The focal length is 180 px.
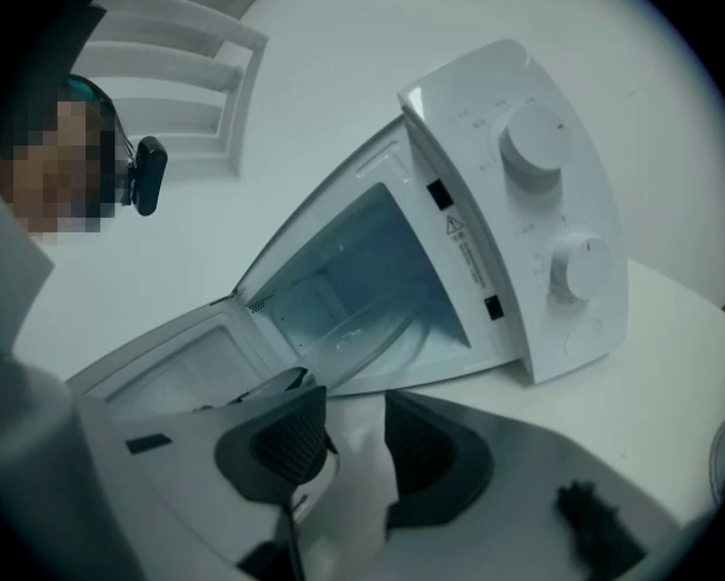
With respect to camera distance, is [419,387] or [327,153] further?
[327,153]

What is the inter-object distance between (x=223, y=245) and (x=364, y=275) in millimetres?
496

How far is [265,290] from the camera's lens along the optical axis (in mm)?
272

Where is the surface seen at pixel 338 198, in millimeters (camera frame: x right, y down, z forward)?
(-21, -82, 156)

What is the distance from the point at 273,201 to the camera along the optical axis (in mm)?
631

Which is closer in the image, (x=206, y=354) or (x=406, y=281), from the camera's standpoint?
(x=206, y=354)

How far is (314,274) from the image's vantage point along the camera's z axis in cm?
45.6

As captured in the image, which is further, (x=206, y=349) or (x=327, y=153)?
(x=327, y=153)

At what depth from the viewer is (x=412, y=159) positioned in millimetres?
123

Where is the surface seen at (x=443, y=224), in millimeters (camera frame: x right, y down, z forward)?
(63, -51, 133)

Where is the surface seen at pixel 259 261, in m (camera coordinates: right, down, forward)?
(-0.134, -0.039, 0.222)

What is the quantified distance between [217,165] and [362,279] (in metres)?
0.85

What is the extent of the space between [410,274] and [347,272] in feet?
0.52

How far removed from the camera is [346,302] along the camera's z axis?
0.51m

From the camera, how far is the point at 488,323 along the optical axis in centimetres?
14.6

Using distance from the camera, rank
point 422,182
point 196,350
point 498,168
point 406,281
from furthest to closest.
point 406,281 → point 196,350 → point 422,182 → point 498,168

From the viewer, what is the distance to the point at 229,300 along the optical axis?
10.33 inches

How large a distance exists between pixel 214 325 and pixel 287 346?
0.13m

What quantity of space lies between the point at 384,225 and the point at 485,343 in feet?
1.01

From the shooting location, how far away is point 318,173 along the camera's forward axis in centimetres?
52.0

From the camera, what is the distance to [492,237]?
0.10 m

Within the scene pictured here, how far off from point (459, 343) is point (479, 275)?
8.2 cm

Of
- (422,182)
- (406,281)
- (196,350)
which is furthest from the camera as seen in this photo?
(406,281)
